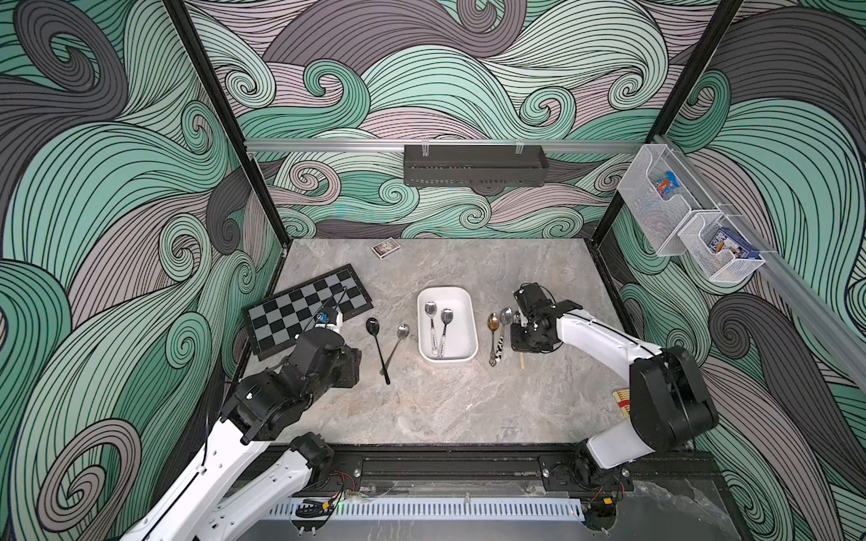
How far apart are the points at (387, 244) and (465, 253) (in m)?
0.288
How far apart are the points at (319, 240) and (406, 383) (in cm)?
66.8
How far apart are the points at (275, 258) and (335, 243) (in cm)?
22.4
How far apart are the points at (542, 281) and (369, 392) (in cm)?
66.2
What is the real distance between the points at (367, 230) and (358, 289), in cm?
28.3
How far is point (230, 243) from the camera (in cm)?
94.4
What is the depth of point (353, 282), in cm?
106.6
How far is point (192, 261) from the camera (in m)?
0.790
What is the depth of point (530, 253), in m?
1.211
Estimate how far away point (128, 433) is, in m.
0.616
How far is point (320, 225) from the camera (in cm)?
122.8
